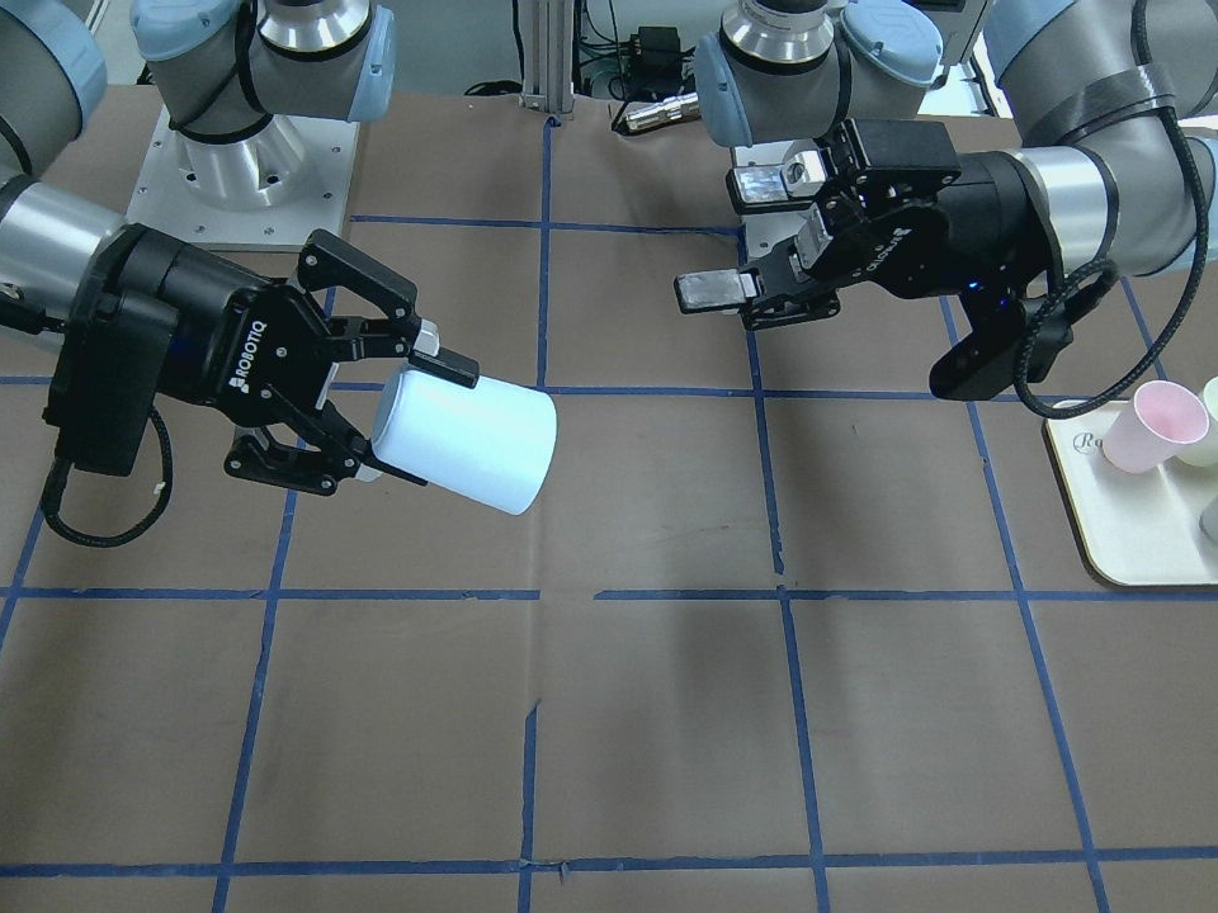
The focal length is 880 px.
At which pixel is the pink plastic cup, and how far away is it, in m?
(1161, 416), 0.930 m
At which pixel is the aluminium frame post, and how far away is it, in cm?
(548, 25), 109.4 cm
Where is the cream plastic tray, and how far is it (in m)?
(1127, 528), 0.912 m
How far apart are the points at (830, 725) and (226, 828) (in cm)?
52.8
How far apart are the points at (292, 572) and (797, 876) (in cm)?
53.6
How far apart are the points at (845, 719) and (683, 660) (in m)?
0.156
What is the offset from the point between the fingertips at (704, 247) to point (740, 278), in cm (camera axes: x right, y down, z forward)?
2.6, 0.4, 5.2
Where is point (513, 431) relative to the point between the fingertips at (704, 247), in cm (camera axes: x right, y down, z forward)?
-10.0, 9.1, 3.6
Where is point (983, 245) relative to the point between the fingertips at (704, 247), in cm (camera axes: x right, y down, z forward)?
14.3, -0.3, 0.6
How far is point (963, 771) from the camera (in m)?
0.787
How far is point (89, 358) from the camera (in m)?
0.358
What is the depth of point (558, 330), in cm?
100.8
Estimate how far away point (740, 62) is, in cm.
89.6
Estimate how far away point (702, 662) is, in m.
0.827
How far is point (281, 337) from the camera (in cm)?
43.8
